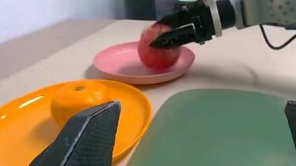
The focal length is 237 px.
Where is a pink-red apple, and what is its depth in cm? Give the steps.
Pixel: (160, 52)
Edges: (146, 26), (167, 67)
Size in the image = √((167 − 146)² + (67 − 26)²) = 46 px
True size ≈ 8.2 cm
Distance = focal length × true size ÷ size in the image = 237 × 8.2 ÷ 46 = 42.2 cm
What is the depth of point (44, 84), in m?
0.420
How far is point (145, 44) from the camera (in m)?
0.399
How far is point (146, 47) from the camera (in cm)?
39.9
